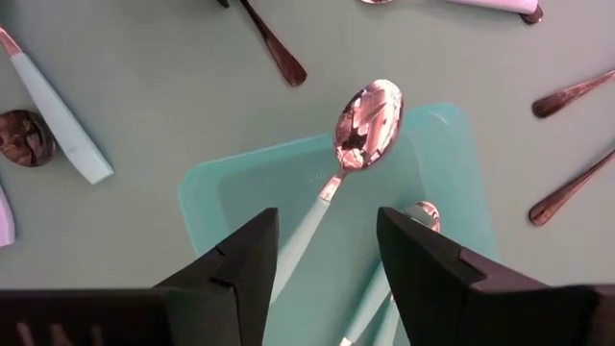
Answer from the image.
Q: Of the left or right border of the picture, which does the dark shiny spoon bowl at pixel (x=26, y=137) sit nearer to?
A: Left.
Q: If this image were split down the middle into two tiles, which tile would hold the dark shiny spoon bowl at pixel (x=26, y=137), right or left?
A: Left.
